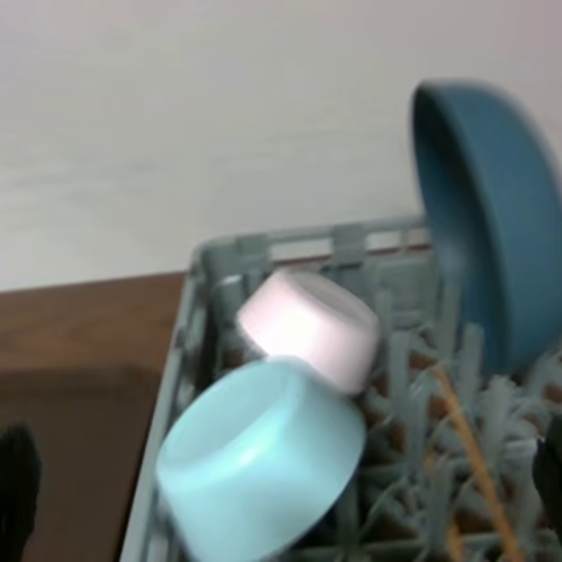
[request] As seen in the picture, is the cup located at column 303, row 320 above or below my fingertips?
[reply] above
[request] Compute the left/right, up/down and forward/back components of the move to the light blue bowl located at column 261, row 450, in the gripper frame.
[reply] 0.9 cm to the left, 9.9 cm down and 10.9 cm forward
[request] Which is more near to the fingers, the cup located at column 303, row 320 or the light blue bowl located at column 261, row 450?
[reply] the light blue bowl
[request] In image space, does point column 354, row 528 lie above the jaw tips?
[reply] no
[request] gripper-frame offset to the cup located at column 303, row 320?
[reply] 1.5 cm to the right, 10.5 cm down and 24.3 cm forward
